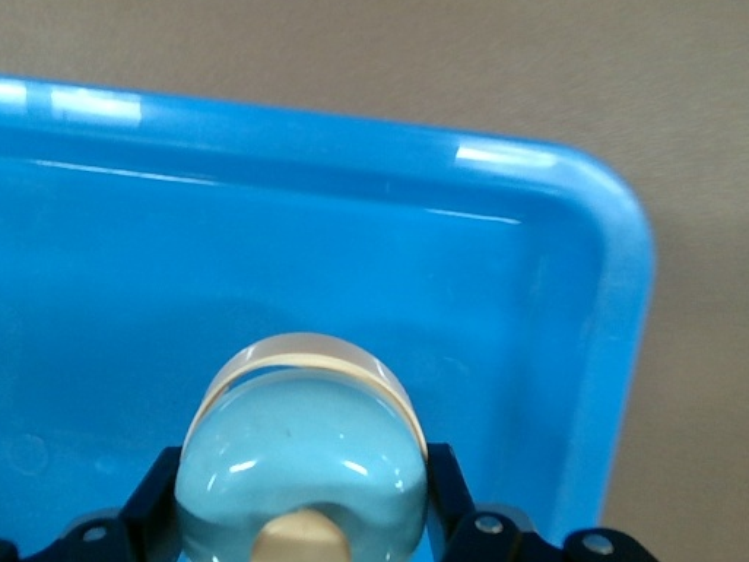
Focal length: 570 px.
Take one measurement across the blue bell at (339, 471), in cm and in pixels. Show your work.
Actual size ≈ 5.4 cm
Edge pixels: (178, 471), (427, 471)
Size in pixels = 427 − 178 = 249 px
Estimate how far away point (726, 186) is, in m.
0.18
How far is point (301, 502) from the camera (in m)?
0.11
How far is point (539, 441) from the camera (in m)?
0.18
